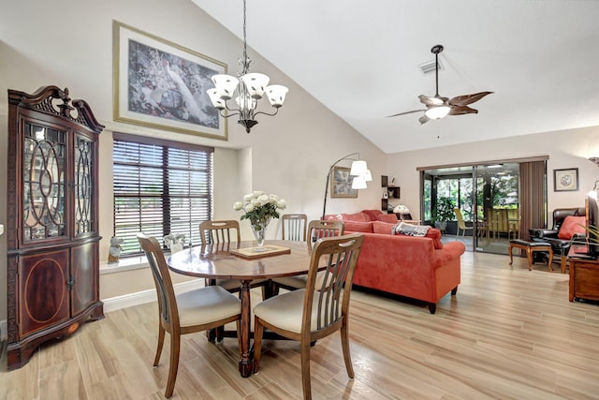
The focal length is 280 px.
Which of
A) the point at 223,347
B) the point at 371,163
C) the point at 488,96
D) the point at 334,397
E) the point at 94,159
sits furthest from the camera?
the point at 371,163

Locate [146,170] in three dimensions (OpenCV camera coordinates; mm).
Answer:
(-2040, -399, 3703)

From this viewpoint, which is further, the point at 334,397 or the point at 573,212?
the point at 573,212

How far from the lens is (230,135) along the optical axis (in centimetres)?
416

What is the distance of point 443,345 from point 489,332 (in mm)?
593

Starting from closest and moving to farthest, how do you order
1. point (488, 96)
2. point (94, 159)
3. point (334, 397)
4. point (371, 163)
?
point (334, 397) < point (94, 159) < point (488, 96) < point (371, 163)

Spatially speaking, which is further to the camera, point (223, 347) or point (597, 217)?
point (597, 217)

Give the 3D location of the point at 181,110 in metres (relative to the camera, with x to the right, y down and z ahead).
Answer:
(-1.57, -1.19, 3.68)

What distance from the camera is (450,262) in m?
3.22

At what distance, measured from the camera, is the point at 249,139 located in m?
4.35

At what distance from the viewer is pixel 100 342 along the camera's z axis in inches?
95.3

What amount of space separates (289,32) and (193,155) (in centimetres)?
228

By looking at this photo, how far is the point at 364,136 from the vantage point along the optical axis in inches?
269

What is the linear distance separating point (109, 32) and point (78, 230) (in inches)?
87.3

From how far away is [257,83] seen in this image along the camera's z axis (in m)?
2.38

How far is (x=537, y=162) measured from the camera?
5598 millimetres

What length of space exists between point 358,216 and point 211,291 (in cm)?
450

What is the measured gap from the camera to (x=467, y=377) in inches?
74.1

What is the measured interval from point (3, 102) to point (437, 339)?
4.36m

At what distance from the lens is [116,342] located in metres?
2.41

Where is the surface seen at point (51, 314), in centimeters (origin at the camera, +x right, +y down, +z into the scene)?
(-205, 94, 230)

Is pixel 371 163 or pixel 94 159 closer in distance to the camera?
pixel 94 159

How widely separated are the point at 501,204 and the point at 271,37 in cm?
595
